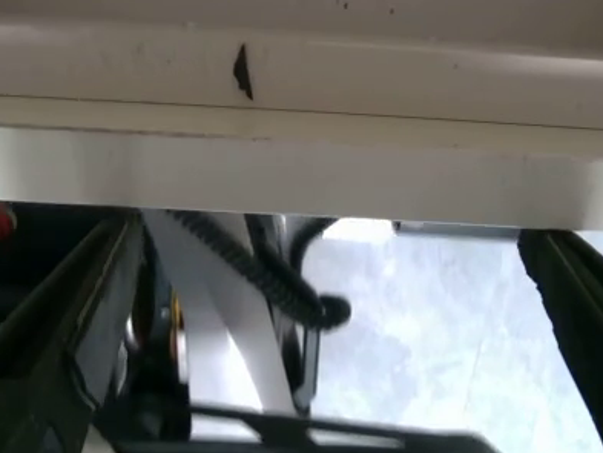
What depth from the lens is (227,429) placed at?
0.31 m

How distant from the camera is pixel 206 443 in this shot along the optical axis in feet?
0.92

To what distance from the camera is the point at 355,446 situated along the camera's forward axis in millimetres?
281

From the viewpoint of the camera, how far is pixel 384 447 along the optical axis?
279mm

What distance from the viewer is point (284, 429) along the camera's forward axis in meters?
0.29
